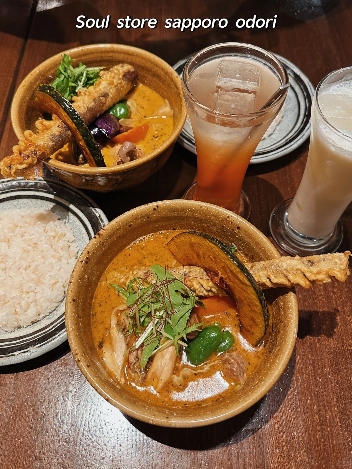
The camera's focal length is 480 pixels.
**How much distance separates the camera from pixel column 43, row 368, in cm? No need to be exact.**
42

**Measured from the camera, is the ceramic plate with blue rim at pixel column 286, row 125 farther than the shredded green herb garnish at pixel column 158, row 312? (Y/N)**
Y

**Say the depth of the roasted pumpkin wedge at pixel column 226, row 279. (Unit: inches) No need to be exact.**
15

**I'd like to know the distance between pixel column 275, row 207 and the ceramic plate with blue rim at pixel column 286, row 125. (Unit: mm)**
104

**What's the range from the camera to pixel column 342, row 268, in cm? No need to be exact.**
34

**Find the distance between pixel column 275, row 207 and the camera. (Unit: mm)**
508

